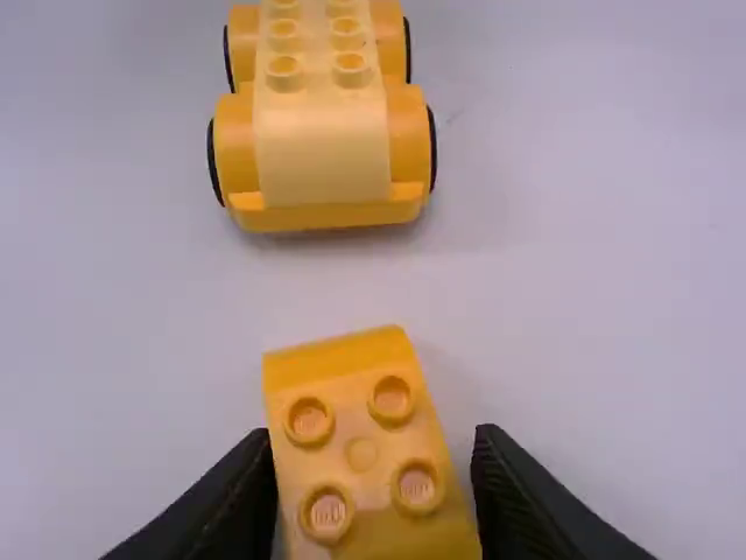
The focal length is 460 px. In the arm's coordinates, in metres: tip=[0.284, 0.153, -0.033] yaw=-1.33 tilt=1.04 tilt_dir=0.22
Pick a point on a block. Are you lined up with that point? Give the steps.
Block: at (363, 456)
Going straight down, the gripper lands at: (377, 453)
Gap right in the image ≈ -0.004 m
Gap up in the image ≈ -0.003 m
Image right, in the arm's axes = (cos(yaw), sin(yaw)) = (cos(-1.33), sin(-1.33)) = (0.238, -0.971)
Image up, in the arm's axes = (-sin(yaw), cos(yaw)) = (0.971, 0.238)
Move = gap right · image right + gap up · image up = -0.004 · (0.238, -0.971) + (-0.003) · (0.971, 0.238) = (-0.004, 0.003) m
New position = tip + move = (0.284, 0.153) + (-0.004, 0.003) = (0.280, 0.156) m
Length of the move = √((-0.004)² + 0.003²) = 0.005 m
Lined up (within 0.02 m)? 0.005 < 0.02, so yes
